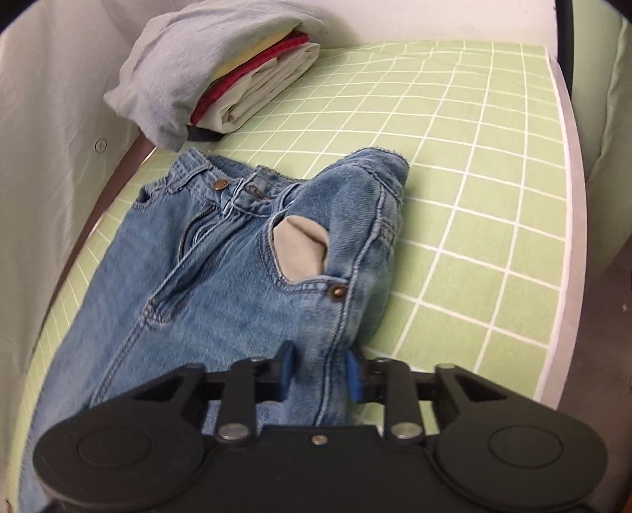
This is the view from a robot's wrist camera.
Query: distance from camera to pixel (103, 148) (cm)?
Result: Approximately 41.0 centimetres.
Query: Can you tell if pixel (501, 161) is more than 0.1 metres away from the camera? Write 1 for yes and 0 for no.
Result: 1
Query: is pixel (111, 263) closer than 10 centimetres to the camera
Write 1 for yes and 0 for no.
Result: 0
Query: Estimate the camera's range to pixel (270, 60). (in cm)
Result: Estimated at 36.8 centimetres.
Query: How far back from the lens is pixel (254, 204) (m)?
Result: Pixel (254, 204) sits about 0.239 metres away.
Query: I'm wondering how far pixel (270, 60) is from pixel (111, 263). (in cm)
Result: Roughly 37.3 centimetres.
